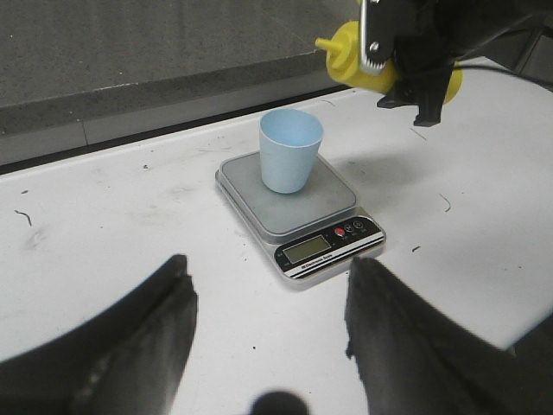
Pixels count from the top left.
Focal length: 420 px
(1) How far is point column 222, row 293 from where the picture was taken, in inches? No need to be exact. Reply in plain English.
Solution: The distance between the lens and point column 222, row 293 is 18 in.
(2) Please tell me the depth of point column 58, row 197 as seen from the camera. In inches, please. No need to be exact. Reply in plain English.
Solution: The distance between the lens and point column 58, row 197 is 21 in.
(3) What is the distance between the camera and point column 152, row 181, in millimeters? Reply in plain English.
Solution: Point column 152, row 181 sits 565 mm from the camera.
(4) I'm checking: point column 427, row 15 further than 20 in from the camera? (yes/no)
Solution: no
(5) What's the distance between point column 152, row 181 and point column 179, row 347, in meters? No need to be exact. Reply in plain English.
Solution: Point column 152, row 181 and point column 179, row 347 are 0.49 m apart.
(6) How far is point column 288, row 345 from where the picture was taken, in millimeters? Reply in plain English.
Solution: In camera coordinates, point column 288, row 345 has a depth of 412 mm.
